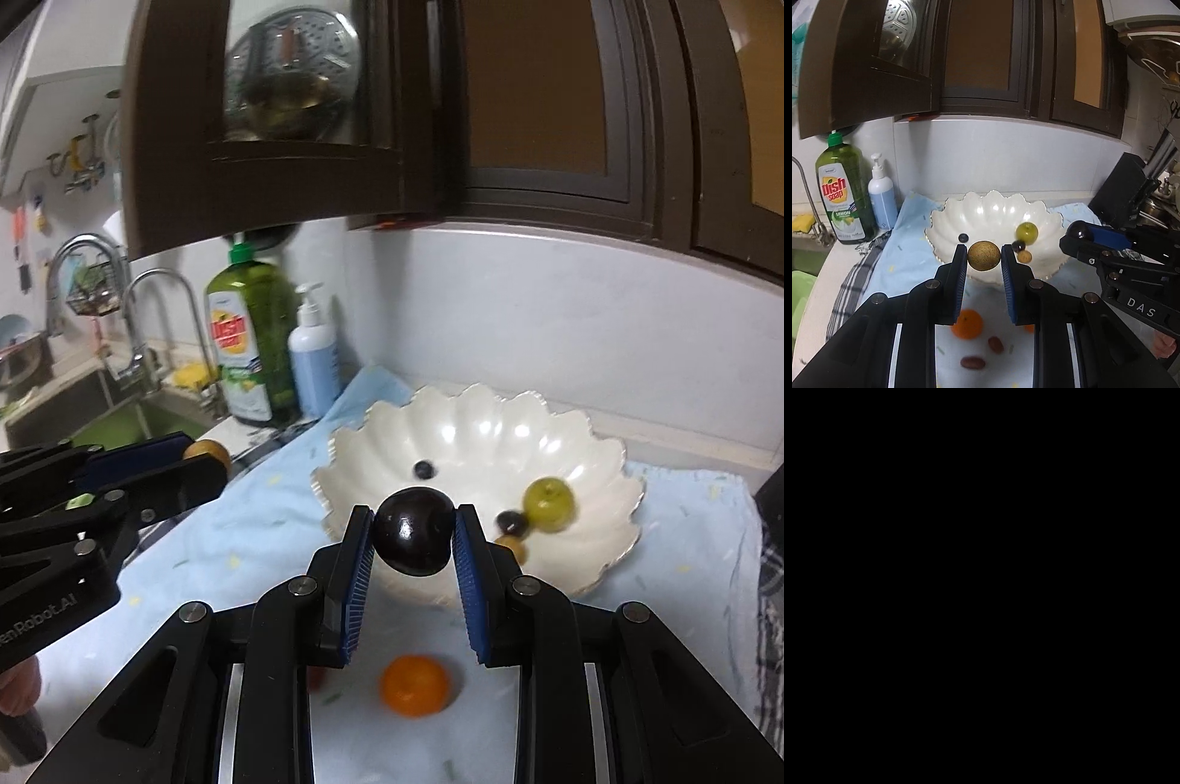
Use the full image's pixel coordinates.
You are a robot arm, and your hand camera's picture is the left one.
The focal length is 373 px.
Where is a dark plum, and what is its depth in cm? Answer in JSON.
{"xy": [413, 531], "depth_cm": 10.5}
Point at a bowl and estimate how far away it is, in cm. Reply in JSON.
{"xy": [468, 416], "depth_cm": 42.1}
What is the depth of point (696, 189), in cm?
27.0
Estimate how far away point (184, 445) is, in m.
0.141
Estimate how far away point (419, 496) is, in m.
0.114
